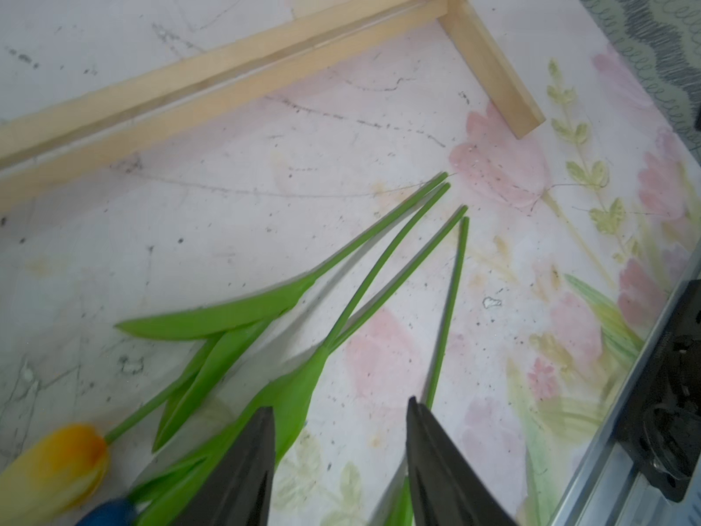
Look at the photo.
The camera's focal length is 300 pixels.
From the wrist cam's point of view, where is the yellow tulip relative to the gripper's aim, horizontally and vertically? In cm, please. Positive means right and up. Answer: [-12.1, -4.6]
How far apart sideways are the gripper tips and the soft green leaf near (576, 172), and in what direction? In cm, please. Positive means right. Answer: +23.8
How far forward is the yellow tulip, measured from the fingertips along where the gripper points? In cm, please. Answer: 1.0
